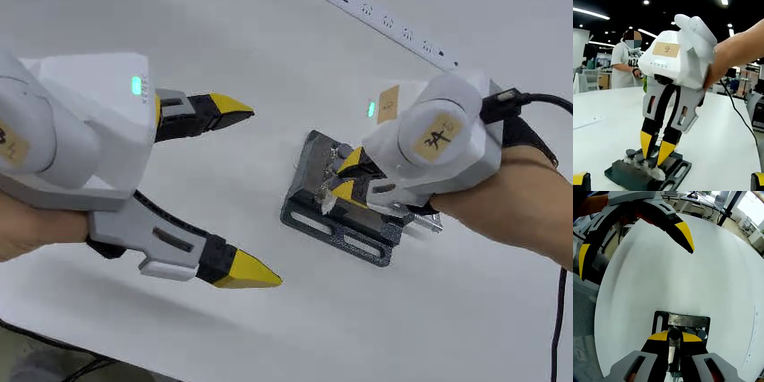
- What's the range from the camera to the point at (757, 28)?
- 19.8 cm
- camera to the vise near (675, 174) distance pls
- 27.0 cm
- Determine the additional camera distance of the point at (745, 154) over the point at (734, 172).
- 9.3 cm
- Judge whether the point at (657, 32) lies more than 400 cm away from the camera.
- yep
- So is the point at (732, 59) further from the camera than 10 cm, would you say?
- yep
